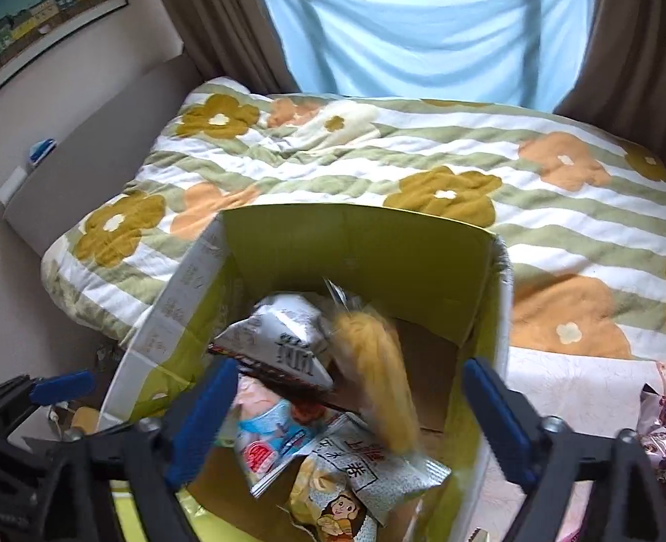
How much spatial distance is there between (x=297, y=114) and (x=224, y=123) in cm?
25.9

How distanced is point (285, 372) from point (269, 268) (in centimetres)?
11.3

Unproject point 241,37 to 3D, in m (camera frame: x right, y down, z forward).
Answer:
(-0.396, -0.971, 0.961)

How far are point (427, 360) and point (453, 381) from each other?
3.1 centimetres

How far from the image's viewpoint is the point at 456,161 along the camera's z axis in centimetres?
70.1

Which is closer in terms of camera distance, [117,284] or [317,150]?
[117,284]

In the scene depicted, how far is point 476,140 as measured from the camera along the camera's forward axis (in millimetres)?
726

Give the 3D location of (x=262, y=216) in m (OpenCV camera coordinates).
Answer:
(-0.063, -0.049, 0.266)

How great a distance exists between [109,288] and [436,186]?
83.2 cm

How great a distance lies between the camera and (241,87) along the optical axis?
106.1 cm

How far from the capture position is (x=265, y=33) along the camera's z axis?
38.64 inches

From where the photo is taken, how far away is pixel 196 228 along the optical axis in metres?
0.73

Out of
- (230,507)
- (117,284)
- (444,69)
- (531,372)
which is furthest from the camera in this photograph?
(444,69)

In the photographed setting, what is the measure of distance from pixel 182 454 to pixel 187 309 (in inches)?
8.36

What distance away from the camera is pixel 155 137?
3.206 feet

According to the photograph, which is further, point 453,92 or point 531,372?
point 453,92

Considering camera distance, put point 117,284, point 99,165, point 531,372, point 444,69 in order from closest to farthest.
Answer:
point 531,372 < point 117,284 < point 99,165 < point 444,69

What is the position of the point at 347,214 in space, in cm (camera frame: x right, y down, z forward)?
(1.2, -4.4, 23.7)

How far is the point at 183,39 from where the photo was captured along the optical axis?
0.96 metres

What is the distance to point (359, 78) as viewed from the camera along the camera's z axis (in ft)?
3.77

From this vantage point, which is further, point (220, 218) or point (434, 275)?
point (220, 218)

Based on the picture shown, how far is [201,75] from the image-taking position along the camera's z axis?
3.661ft
